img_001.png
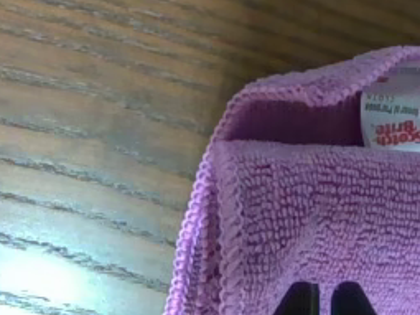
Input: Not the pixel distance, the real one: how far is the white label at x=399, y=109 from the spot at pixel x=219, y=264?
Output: about 6.4 cm
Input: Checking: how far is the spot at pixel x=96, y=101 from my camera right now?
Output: about 15.1 cm
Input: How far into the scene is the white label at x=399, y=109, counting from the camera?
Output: about 13.8 cm
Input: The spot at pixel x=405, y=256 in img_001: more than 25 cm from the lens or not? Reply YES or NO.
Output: NO
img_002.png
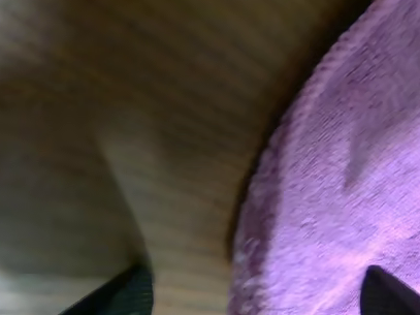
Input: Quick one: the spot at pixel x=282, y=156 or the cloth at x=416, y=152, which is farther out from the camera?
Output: the cloth at x=416, y=152
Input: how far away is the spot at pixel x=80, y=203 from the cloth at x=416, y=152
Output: about 11.0 cm
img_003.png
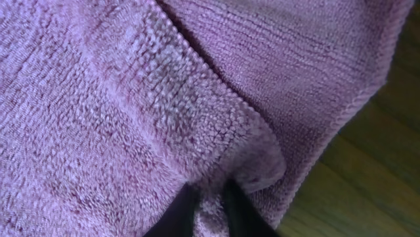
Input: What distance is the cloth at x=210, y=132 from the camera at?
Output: about 9.2 cm
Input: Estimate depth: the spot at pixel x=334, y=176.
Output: about 9.4 cm
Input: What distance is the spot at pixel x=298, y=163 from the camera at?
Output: about 9.2 cm
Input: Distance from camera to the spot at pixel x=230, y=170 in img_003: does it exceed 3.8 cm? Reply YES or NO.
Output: YES
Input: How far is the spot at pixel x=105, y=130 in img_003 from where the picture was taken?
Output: about 10.2 cm
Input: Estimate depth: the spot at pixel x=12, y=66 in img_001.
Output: about 15.0 cm
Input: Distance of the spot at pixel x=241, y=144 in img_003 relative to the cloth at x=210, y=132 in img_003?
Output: about 1.4 cm
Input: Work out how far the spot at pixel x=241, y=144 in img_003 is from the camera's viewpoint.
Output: about 9.0 cm
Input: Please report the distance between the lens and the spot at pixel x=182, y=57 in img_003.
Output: about 9.0 cm
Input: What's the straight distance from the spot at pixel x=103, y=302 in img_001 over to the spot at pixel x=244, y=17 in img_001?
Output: about 8.8 cm
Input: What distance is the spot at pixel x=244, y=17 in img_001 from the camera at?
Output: about 14.7 cm
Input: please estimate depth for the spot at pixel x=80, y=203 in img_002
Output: about 7.7 cm
